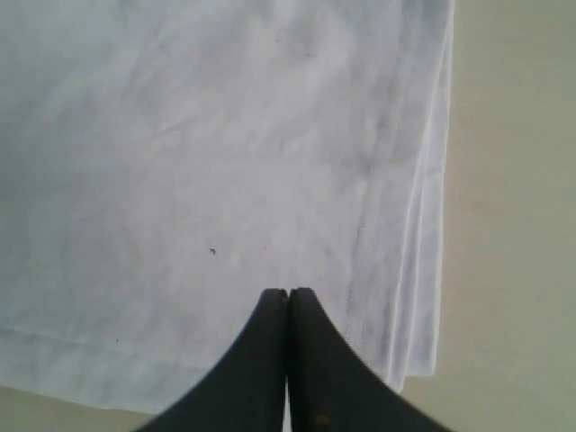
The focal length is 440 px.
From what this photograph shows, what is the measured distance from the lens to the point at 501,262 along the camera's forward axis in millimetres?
198

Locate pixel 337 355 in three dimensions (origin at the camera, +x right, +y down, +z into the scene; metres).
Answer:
(0.009, 0.029, 0.084)

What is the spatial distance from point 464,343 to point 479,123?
10.0 cm

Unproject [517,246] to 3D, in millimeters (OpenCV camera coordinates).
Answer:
(102, 21, 198)

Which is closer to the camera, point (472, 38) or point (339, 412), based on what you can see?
point (339, 412)

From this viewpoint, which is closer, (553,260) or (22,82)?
(553,260)

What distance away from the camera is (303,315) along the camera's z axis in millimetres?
99

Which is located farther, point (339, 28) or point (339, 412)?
point (339, 28)

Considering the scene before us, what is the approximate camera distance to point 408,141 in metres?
0.21

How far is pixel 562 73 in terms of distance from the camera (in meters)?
0.20

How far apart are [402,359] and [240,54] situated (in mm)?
169

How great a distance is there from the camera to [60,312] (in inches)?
9.08

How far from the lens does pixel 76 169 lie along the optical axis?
0.782 feet

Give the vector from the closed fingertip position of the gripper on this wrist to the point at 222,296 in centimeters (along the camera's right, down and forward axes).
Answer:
(-3.1, 1.7, 9.9)

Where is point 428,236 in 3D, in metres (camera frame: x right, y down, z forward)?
(0.066, 0.017, 0.205)

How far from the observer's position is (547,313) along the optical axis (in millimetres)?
193

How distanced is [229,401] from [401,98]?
17.9 cm

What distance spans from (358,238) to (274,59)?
0.10 metres

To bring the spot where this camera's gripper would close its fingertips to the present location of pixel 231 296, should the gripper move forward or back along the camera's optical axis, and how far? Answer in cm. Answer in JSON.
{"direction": "forward", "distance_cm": 9.8}

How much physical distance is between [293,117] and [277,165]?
0.03m

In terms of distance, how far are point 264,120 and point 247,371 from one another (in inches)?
6.46

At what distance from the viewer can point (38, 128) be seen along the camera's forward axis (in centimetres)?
24.7

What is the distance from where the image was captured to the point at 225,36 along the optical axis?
0.23m

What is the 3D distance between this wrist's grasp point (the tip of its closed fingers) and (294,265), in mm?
95

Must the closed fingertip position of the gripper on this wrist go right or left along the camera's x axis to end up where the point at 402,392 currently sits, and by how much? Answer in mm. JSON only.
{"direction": "right", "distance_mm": 52}

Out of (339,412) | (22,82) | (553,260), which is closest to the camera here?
(339,412)

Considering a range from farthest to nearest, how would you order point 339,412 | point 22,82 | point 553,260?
point 22,82
point 553,260
point 339,412
